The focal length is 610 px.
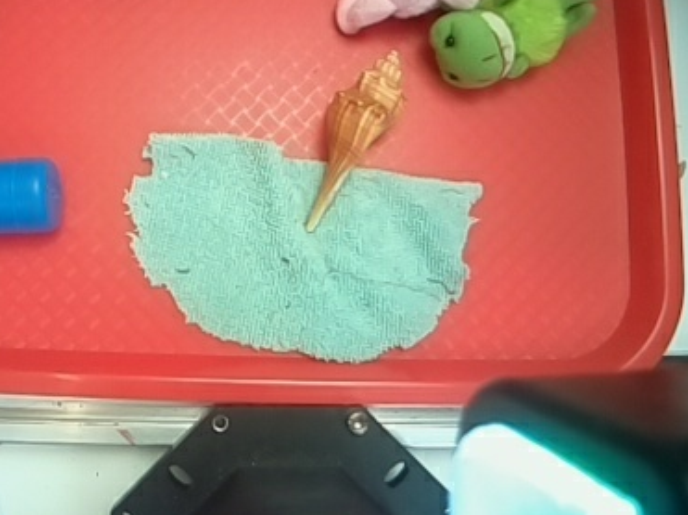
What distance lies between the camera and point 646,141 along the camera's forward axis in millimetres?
310

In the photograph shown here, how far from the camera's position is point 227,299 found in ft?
0.900

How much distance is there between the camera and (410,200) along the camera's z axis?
0.945ft

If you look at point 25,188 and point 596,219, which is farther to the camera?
point 596,219

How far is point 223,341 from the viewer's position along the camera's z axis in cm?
27.6

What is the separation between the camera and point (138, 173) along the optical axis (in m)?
0.271

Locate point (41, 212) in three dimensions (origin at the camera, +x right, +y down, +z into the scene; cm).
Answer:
(-12.4, -1.8, 23.6)

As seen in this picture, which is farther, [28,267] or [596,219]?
[596,219]

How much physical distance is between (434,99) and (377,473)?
17.2 centimetres

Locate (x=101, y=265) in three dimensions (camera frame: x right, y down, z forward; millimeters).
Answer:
(-110, 5, 267)

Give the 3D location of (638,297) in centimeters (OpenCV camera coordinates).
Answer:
(13.9, 1.9, 31.2)

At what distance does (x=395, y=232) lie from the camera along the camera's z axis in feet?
0.940

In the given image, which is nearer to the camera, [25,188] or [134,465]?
[25,188]

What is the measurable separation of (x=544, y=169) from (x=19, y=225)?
243 millimetres

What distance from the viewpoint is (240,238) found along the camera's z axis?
0.899 feet

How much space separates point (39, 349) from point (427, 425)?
182 millimetres

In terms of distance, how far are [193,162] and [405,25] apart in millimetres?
122

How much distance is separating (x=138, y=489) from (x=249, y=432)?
5.4 centimetres

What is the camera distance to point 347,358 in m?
0.283

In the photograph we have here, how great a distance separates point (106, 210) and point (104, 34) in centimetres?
8.5

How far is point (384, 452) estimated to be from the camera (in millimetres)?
273
